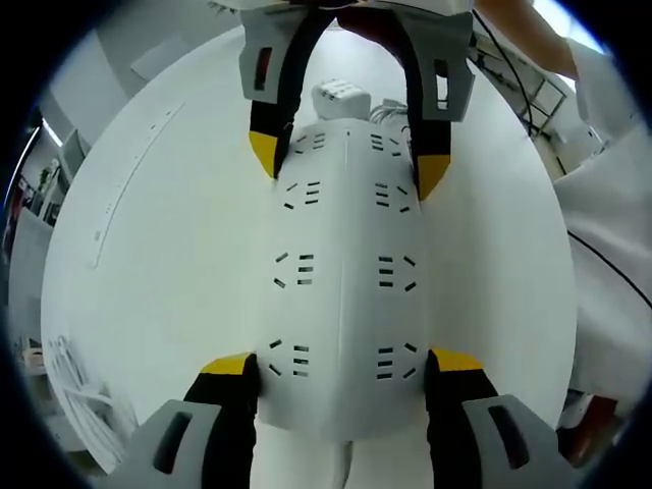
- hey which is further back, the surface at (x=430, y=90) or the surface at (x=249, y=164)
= surface at (x=249, y=164)
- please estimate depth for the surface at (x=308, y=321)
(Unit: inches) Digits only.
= 3.7
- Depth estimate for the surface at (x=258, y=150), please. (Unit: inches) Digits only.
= 4.9
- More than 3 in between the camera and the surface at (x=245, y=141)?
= Yes.
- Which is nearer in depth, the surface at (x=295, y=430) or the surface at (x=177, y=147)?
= surface at (x=295, y=430)
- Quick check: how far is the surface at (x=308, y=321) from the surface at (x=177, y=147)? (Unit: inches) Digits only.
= 10.2
